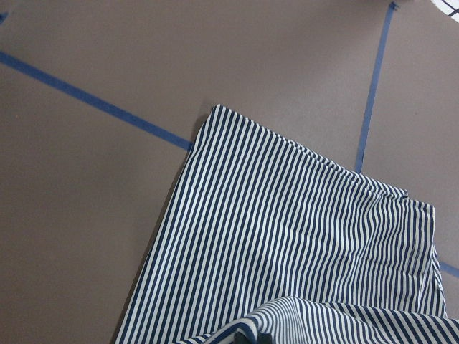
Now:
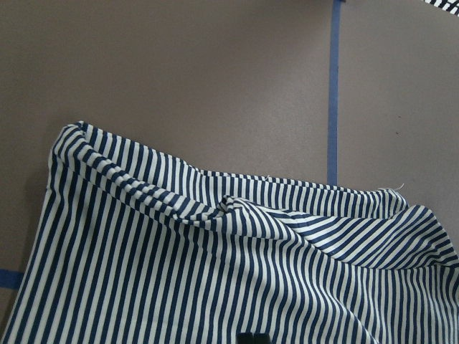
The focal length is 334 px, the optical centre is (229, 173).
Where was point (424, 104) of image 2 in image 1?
[441, 96]
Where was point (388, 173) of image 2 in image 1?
[405, 137]
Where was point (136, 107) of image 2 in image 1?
[245, 53]
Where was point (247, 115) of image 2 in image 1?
[315, 75]
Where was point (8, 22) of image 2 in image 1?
out of view
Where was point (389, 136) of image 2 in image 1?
[410, 112]
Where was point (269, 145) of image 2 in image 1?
[326, 97]
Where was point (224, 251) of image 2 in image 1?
[289, 153]
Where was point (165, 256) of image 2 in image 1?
[253, 148]
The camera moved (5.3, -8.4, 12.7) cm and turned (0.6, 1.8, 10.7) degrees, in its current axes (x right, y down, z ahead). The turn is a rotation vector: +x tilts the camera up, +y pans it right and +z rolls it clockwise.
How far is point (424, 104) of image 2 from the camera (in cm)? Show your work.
Match in image 1: (441, 96)
Lens distortion: small
Without the rotation = (441, 96) rotated by (-0.6, -1.8, -10.7) degrees = (409, 65)
Parallax in y = 65 − 104 = -39 px
Pixels from centre = 65 − 173 = -108 px
Depth = (focal length × move down − pixels from centre × move ahead) ÷ parallax = (334 × (-8.4) − (-108) × 12.7) ÷ (-39) = (-2805.6 − (-1371.6)) ÷ (-39) = -1434 ÷ (-39) = 36.8 cm
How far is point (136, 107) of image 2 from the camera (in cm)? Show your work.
Match in image 1: (245, 53)
Lens distortion: small
Without the rotation = (245, 53) rotated by (-0.6, -1.8, -10.7) degrees = (212, 57)
Parallax in x = 212 − 136 = 76 px
Pixels from centre = 212 − 229 = -17 px
Depth = (focal length × move right − pixels from centre × move ahead) ÷ parallax = (334 × 5.3 − (-17) × 12.7) ÷ 76 = (1770.2 − (-215.9)) ÷ 76 = 1986.1 ÷ 76 = 26.1 cm
